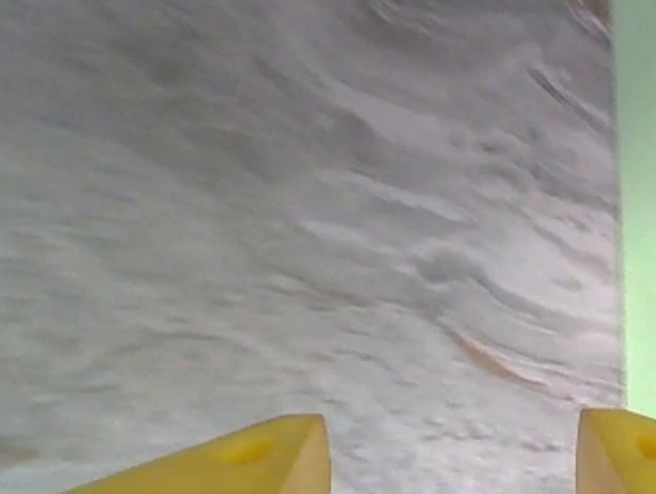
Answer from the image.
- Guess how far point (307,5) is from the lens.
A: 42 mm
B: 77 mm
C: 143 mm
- C: 143 mm
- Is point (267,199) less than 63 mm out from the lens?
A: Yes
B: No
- B: No
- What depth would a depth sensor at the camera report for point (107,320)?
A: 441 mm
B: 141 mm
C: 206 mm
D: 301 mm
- B: 141 mm
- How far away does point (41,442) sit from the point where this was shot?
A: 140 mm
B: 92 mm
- A: 140 mm
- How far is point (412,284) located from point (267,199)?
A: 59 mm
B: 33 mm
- B: 33 mm
